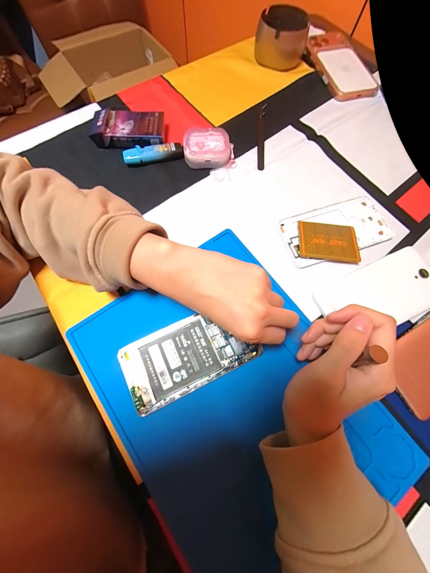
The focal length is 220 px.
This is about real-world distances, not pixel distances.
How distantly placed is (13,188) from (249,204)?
0.843 feet

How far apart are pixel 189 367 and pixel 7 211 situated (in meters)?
0.233

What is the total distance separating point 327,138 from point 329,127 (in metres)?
0.025

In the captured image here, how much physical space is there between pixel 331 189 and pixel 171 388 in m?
0.331

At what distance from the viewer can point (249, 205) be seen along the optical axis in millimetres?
301

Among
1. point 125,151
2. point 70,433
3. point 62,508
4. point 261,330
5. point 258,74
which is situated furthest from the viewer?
point 258,74

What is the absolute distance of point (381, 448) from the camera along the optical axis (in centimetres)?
21.4

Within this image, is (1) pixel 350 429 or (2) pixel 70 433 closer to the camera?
(1) pixel 350 429

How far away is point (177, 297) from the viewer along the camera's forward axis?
0.196 m

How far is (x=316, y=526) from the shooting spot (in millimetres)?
157

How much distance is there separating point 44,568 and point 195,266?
285mm

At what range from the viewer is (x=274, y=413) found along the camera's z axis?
0.710ft

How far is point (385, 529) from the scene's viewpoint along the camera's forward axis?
0.155m

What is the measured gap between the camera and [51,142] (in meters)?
0.339

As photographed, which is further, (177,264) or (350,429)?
(350,429)

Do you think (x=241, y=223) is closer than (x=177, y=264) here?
No

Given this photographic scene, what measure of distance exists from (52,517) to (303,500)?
0.714ft

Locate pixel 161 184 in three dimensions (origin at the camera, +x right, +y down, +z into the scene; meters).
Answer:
(-0.076, -0.145, 0.312)

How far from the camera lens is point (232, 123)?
1.160ft

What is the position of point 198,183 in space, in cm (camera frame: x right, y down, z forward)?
(-2.4, -14.6, 31.1)

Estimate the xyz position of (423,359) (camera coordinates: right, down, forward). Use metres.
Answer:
(0.229, 0.080, 0.241)

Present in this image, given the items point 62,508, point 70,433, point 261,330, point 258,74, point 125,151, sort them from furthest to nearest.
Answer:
point 258,74 > point 125,151 > point 70,433 > point 62,508 > point 261,330

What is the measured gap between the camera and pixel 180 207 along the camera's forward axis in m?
0.303
